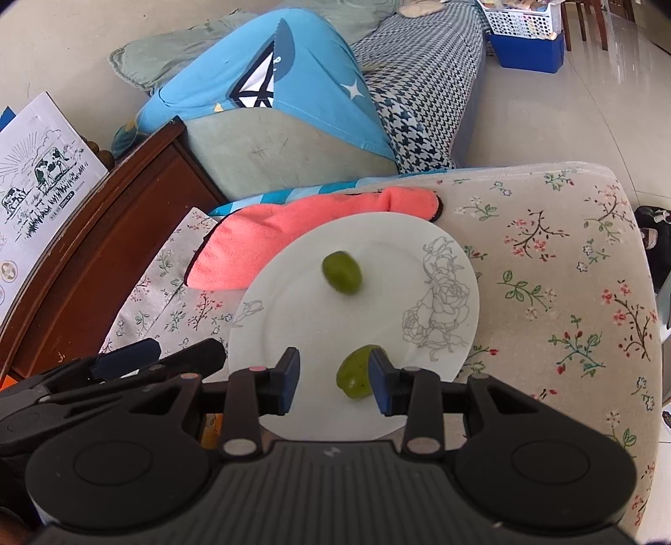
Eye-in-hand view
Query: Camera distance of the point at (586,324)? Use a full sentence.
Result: Seen from the camera, the point at (586,324) lies at a depth of 154 mm.
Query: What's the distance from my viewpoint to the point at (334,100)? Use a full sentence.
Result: In camera coordinates, the point at (334,100) has a depth of 303 mm.
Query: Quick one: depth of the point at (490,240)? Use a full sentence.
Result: Seen from the camera, the point at (490,240) lies at a depth of 230 mm.
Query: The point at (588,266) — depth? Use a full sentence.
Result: The depth at the point at (588,266) is 174 mm.
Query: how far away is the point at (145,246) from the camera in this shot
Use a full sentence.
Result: The point at (145,246) has a depth from the camera of 414 mm.
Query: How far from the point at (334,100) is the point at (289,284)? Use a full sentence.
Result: In the real scene, the point at (289,284) and the point at (334,100) are separated by 207 mm, point to point.
